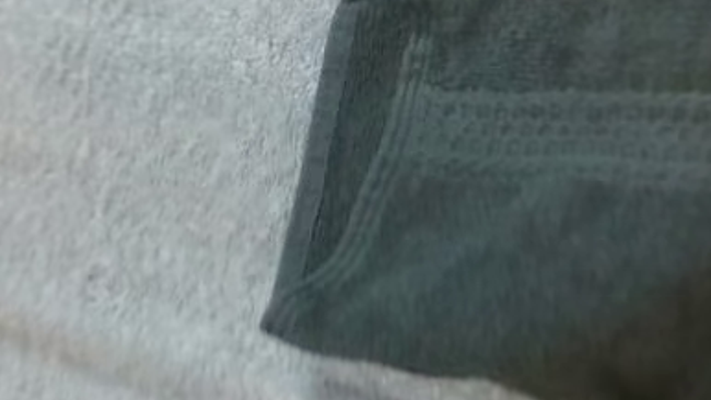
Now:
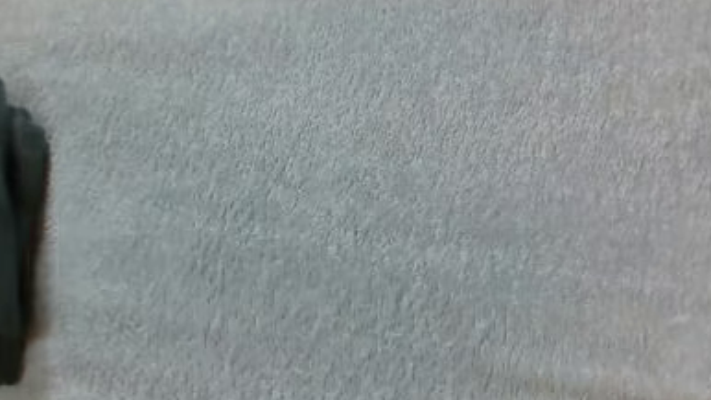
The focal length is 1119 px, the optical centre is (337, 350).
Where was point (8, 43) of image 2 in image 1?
out of view
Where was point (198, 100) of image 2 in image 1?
out of view
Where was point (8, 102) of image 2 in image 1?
out of view
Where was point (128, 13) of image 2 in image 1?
out of view
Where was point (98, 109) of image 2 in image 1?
out of view
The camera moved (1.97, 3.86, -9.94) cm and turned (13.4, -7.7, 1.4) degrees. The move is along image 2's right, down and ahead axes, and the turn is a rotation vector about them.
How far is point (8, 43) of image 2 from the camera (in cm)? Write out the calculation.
Same point in image 1: out of view, so can't triangulate
Estimated depth ≈ 62.6 cm
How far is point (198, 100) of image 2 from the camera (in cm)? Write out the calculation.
Same point in image 1: out of view, so can't triangulate
Estimated depth ≈ 55.0 cm
